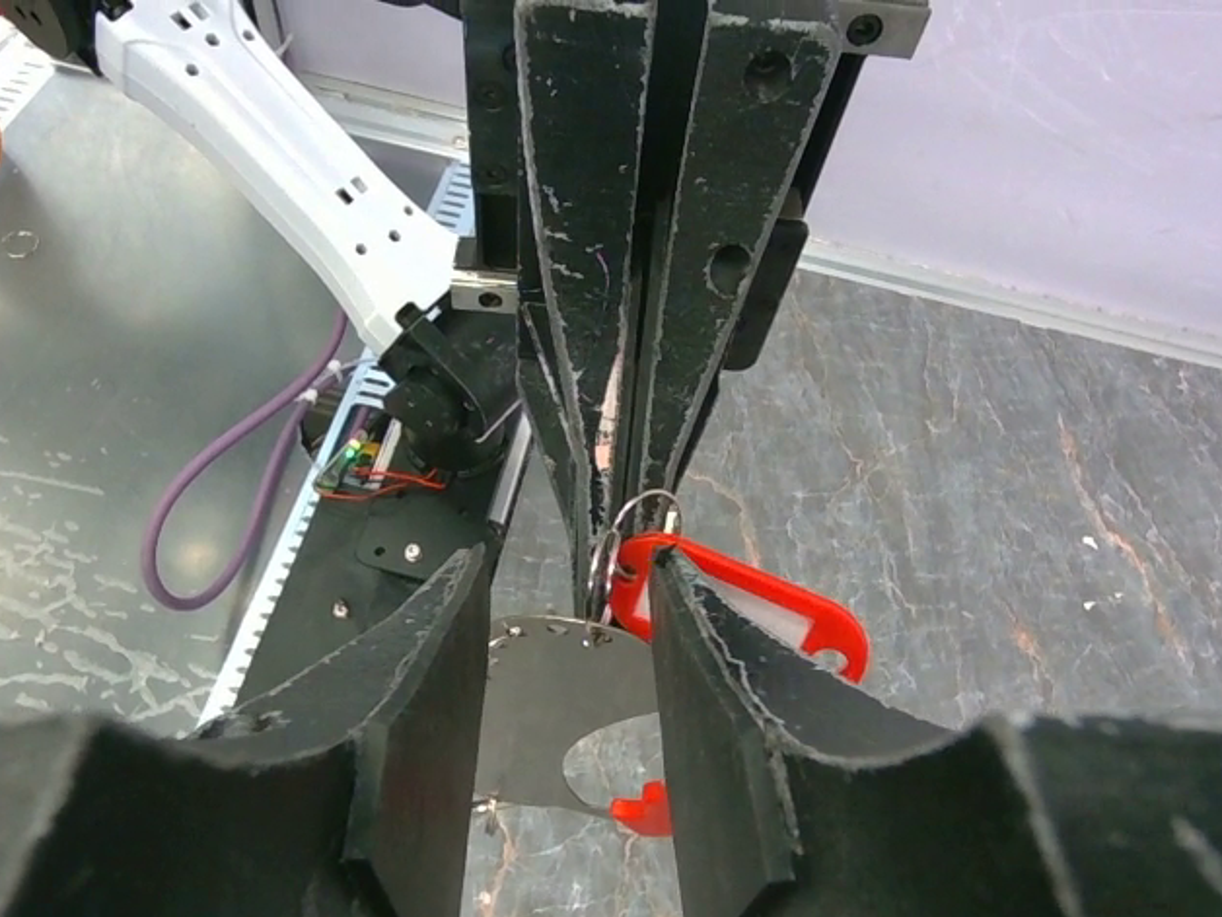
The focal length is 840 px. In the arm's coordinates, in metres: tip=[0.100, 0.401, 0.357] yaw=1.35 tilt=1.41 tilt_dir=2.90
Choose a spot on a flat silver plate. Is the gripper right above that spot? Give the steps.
Flat silver plate: pixel (557, 711)
Where the gripper would land: (503, 822)
Error right in the picture ≈ 0.002 m
Error up in the picture ≈ -0.014 m, after correcting for the viewing angle (in raw pixels, the point is above the landing spot)
Picture right, in the arm's axes = (cos(yaw), sin(yaw)) = (cos(1.35), sin(1.35)) = (0.219, 0.976)
Picture up, in the arm's axes = (-sin(yaw), cos(yaw)) = (-0.976, 0.219)
Move = error right · picture right + error up · picture up = 0.002 · (0.219, 0.976) + (-0.014) · (-0.976, 0.219) = (0.014, -0.001) m
Goal = tip + move = (0.100, 0.401) + (0.014, -0.001) = (0.114, 0.400) m
Distance to move = √(0.014² + (-0.001)²) = 0.014 m
Lined up (within 0.02 m)? 0.014 < 0.02, so yes
